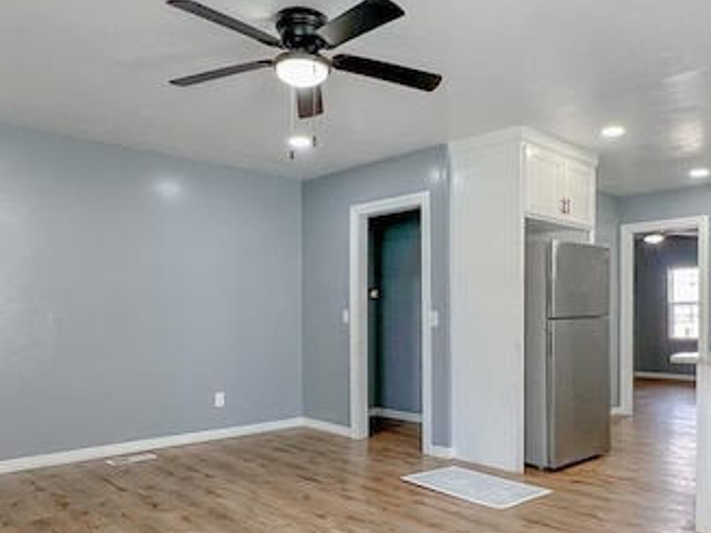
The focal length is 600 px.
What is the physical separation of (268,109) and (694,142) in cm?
340

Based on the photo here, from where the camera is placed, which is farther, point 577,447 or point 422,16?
point 577,447

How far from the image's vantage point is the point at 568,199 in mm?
4975

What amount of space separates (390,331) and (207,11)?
475cm

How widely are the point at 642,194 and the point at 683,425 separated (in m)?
2.68

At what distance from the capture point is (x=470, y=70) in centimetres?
351

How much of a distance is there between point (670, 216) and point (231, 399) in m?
5.18

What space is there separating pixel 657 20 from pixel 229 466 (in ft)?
13.3

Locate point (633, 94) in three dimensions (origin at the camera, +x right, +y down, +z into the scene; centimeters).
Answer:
(178, -107, 382)

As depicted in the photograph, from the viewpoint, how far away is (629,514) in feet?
10.9

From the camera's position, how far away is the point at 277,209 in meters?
6.25

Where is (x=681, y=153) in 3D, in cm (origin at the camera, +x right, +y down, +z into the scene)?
(285, -96, 514)

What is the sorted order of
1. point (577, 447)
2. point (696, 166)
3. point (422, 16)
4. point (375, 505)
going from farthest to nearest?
point (696, 166) → point (577, 447) → point (375, 505) → point (422, 16)

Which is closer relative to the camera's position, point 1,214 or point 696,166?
point 1,214

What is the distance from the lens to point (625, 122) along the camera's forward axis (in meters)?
4.38

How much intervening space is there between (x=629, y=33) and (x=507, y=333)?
7.30ft

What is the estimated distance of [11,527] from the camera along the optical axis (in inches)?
133

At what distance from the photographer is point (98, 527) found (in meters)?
3.35

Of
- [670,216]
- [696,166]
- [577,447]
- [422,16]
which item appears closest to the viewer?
[422,16]

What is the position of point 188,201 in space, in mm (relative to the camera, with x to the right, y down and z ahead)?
(-1483, -550, 5628)

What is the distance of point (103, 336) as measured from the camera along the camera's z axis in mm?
5049

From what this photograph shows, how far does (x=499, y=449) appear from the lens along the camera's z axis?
443cm

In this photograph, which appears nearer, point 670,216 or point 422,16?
point 422,16
